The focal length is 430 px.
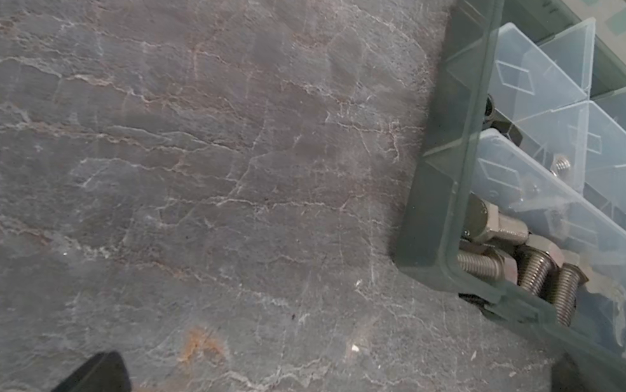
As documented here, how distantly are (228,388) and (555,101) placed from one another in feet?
0.776

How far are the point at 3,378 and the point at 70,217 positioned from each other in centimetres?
5.1

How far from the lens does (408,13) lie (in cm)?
26.6

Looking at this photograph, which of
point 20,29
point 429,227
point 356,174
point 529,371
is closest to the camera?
point 20,29

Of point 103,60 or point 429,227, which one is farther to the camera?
point 429,227

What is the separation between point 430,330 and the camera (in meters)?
0.239

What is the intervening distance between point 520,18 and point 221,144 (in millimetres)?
231

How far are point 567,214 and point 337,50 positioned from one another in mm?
158

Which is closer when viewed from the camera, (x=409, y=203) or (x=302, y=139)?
(x=302, y=139)

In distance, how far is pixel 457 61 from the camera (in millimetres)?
248

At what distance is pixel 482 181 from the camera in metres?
0.239

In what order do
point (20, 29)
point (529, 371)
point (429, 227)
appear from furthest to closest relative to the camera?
point (529, 371), point (429, 227), point (20, 29)

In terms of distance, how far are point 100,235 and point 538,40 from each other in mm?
304

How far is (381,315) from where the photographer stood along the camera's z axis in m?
0.225

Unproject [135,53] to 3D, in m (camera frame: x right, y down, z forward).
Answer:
(-0.077, -0.059, 0.184)

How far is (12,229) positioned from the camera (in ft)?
0.521

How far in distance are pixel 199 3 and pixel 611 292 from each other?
293mm

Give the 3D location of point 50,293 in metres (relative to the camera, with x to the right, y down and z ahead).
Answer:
(-0.093, 0.031, 0.162)

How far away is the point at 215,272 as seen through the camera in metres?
0.190

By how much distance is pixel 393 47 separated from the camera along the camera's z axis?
0.255m

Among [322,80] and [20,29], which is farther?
[322,80]

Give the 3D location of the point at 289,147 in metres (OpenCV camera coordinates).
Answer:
(-0.011, -0.024, 0.214)

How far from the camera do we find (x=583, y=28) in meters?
0.265
